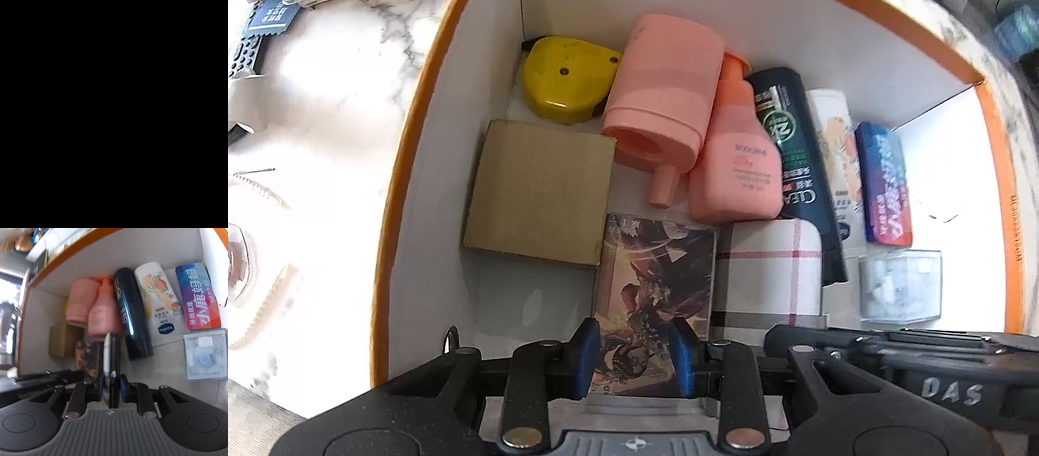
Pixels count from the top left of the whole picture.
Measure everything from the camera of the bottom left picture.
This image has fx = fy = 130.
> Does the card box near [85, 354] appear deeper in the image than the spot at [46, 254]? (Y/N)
N
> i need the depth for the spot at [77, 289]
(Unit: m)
Estimated at 0.203 m.
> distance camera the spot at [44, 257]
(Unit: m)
About 0.358 m from the camera.
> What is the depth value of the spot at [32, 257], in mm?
Estimated at 1652 mm.
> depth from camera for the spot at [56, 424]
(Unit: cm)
It's roughly 4.6 cm from the lens.
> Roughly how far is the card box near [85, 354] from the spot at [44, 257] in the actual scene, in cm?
The distance is about 41.3 cm.
